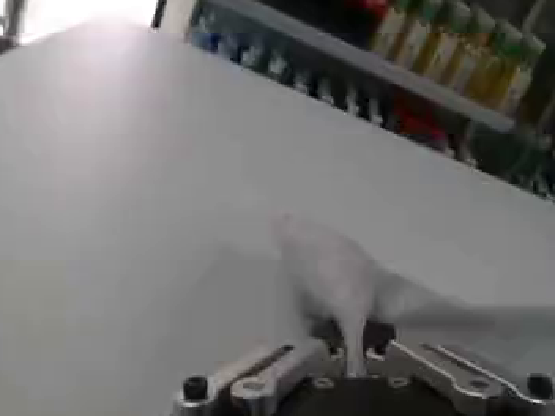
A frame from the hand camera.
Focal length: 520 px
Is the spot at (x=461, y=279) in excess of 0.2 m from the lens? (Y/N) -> Y
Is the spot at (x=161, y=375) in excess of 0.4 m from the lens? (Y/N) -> N
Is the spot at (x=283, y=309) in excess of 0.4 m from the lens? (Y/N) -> N
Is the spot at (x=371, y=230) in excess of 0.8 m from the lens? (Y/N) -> N
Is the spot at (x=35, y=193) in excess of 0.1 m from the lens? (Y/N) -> Y
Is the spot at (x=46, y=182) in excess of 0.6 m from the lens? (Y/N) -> N
